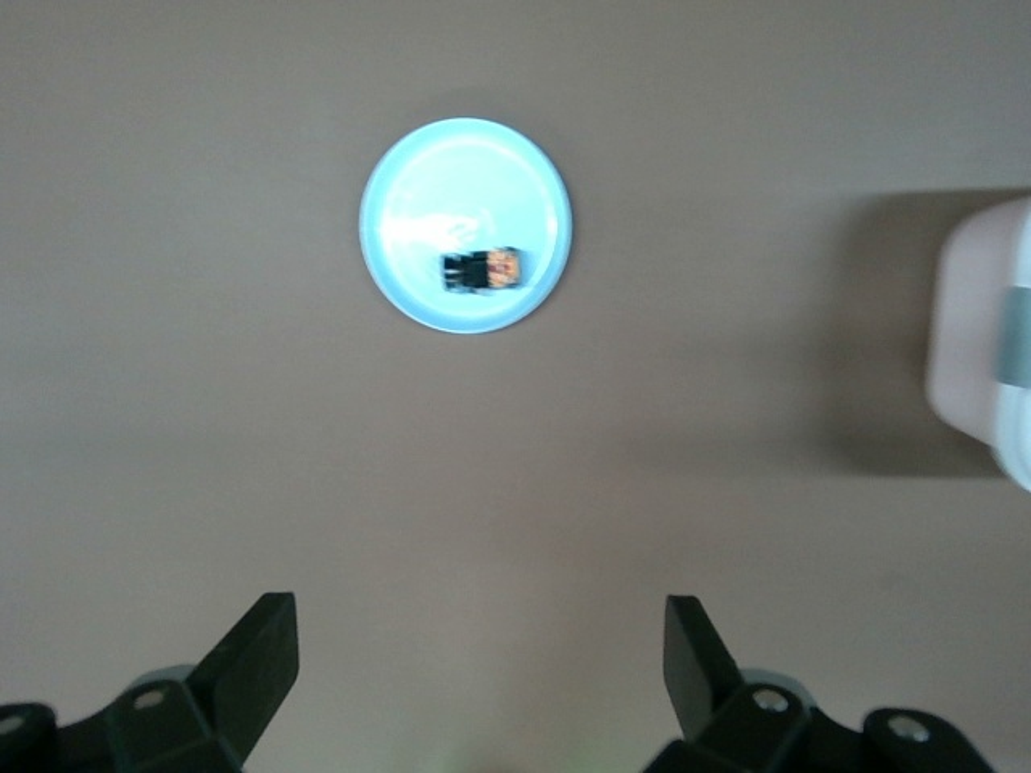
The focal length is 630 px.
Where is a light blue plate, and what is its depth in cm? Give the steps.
Location: (463, 186)
Endpoints: (465, 118), (465, 332)
Apparent span = 332 - 118 = 214 px
Physical span ~ 18.5 cm
Distance = focal length * physical span / apparent span = 630 * 18.5 / 214 = 54.5 cm
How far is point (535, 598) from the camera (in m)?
0.632
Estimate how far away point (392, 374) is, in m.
0.598
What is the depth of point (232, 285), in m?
0.592
